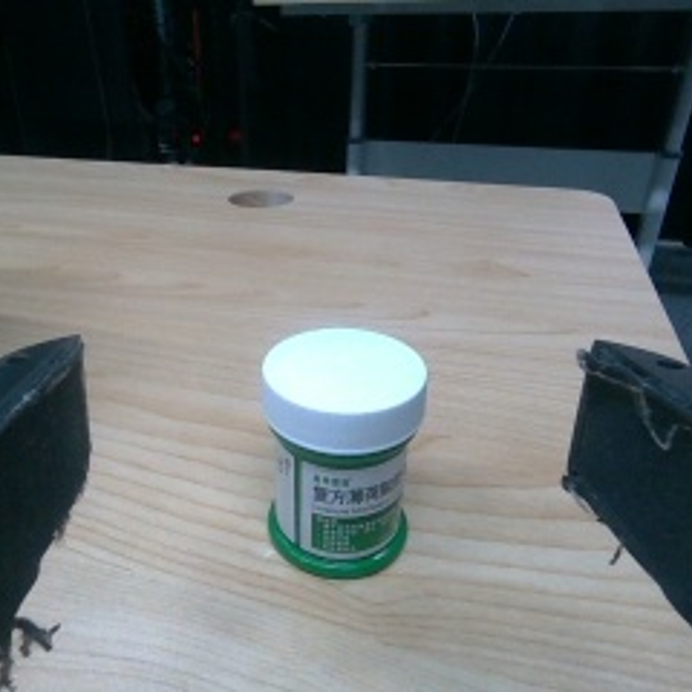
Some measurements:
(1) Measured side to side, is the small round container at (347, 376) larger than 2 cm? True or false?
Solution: true
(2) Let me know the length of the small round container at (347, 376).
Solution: About 0.065 m.
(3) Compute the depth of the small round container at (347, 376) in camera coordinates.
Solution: It's roughly 0.152 m from the lens.
